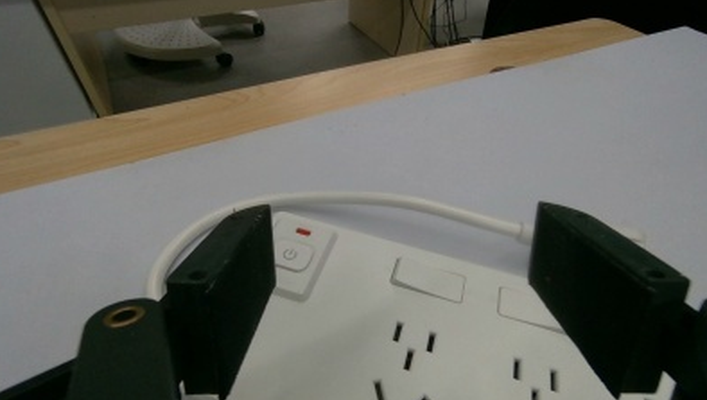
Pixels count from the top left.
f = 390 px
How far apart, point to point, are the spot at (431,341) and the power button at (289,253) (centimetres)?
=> approx. 7 cm
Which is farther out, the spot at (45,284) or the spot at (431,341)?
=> the spot at (45,284)
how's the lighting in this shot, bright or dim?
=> It's fairly dim, especially in the background under the desks.
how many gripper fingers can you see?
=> There are two gripper fingers, one on each side.
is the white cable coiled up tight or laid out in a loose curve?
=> laid out in a loose curve
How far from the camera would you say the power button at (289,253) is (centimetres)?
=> approx. 17 cm
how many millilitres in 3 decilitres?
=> 3 decilitres is 300 millilitres.
